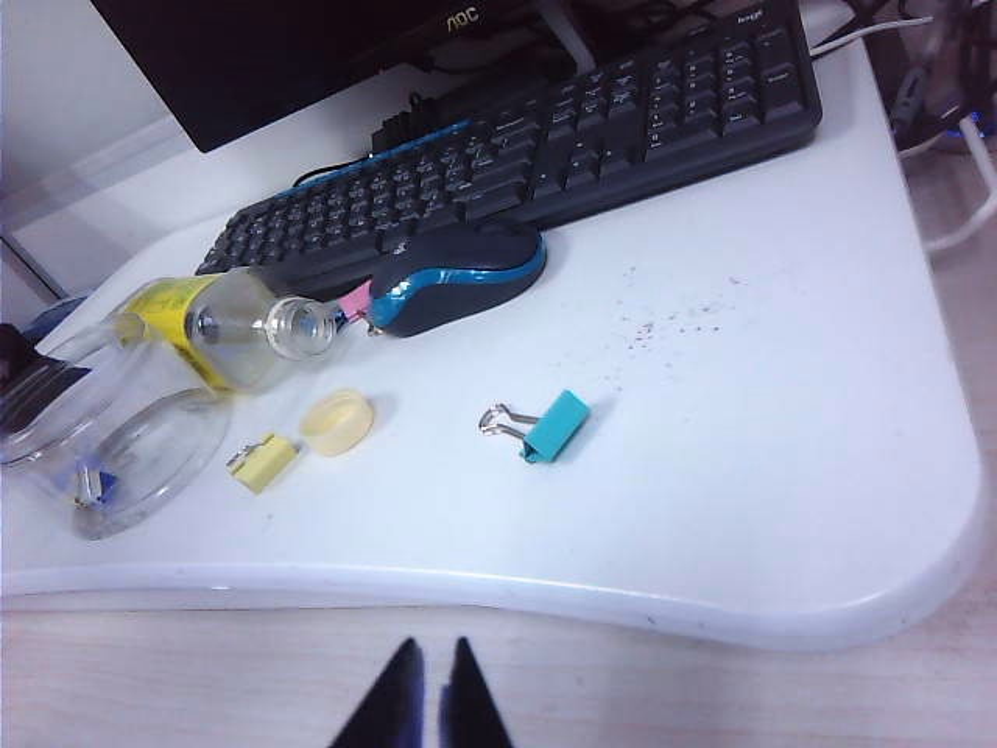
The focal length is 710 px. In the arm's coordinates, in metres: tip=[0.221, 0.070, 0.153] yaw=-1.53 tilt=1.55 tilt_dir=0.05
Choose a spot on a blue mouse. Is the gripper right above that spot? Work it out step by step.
Blue mouse: pixel (455, 271)
Where the gripper would land: below the image
Offset right in the image: about -0.044 m
Offset up in the image: about 0.251 m
Image right, in the arm's axes = (cos(yaw), sin(yaw)) = (cos(-1.53), sin(-1.53)) = (0.041, -0.999)
Image up, in the arm's axes = (-sin(yaw), cos(yaw)) = (0.999, 0.041)
Move = offset right * image right + offset up * image up = -0.044 * (0.041, -0.999) + 0.251 * (0.999, 0.041) = (0.249, 0.054) m
New position = tip + move = (0.221, 0.070) + (0.249, 0.054) = (0.470, 0.124) m
Length of the move = sqrt(0.249^2 + 0.054^2) = 0.255 m
Lined up (within 0.02 m)? 0.255 >= 0.02, so no
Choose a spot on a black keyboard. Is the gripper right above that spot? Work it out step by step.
Black keyboard: pixel (687, 109)
Where the gripper would land: below the image
Offset right in the image: about 0.086 m
Offset up in the image: about 0.320 m
Image right, in the arm's axes = (cos(yaw), sin(yaw)) = (cos(-1.53), sin(-1.53)) = (0.041, -0.999)
Image up, in the arm's axes = (-sin(yaw), cos(yaw)) = (0.999, 0.041)
Move = offset right * image right + offset up * image up = 0.086 * (0.041, -0.999) + 0.320 * (0.999, 0.041) = (0.323, -0.073) m
New position = tip + move = (0.221, 0.070) + (0.323, -0.073) = (0.544, -0.003) m
Length of the move = sqrt(0.323^2 + (-0.073)^2) = 0.331 m
Lined up (within 0.02 m)? 0.331 >= 0.02, so no
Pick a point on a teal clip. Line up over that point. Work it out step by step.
Teal clip: pixel (555, 427)
Where the gripper would land: below the image
Offset right in the image: about -0.006 m
Offset up in the image: about 0.135 m
Image right, in the arm's axes = (cos(yaw), sin(yaw)) = (cos(-1.53), sin(-1.53)) = (0.041, -0.999)
Image up, in the arm's axes = (-sin(yaw), cos(yaw)) = (0.999, 0.041)
Move = offset right * image right + offset up * image up = -0.006 * (0.041, -0.999) + 0.135 * (0.999, 0.041) = (0.135, 0.012) m
New position = tip + move = (0.221, 0.070) + (0.135, 0.012) = (0.356, 0.082) m
Length of the move = sqrt(0.135^2 + 0.012^2) = 0.136 m
Lined up before the move (within 0.02 m)? 0.136 >= 0.02, so no
